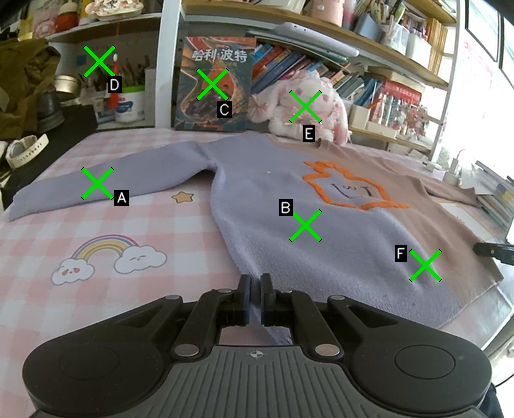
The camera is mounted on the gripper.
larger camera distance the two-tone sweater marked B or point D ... point D
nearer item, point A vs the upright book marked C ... point A
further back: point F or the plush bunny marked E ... plush bunny marked E
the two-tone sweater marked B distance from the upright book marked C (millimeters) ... 414
